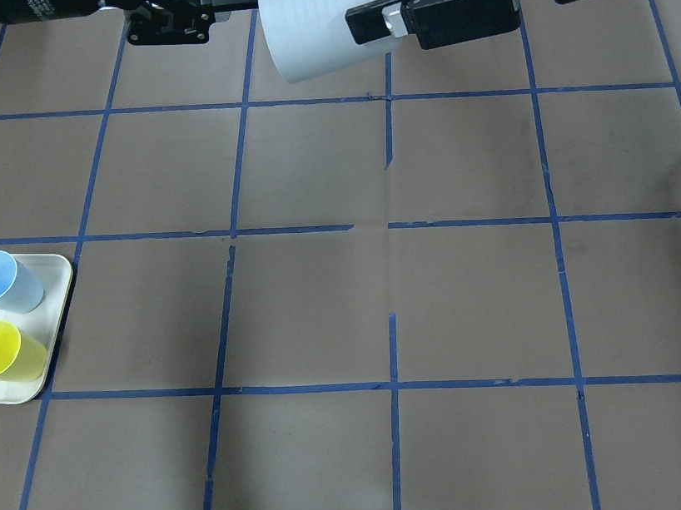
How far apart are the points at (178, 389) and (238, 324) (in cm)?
11.8
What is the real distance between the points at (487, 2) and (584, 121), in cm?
69.2
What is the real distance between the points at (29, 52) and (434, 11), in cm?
103.1
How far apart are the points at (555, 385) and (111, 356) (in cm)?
61.8
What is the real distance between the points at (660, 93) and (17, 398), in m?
1.072
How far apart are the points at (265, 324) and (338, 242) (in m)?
0.160
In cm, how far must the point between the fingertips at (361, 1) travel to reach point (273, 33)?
6.7
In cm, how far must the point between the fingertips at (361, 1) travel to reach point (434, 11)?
9.0
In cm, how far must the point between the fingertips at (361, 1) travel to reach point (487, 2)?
11.2
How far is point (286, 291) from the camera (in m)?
0.851
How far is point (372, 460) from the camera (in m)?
0.745
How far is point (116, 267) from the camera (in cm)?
87.6
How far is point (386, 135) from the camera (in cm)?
95.1
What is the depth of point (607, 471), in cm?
72.7
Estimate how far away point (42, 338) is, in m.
0.833
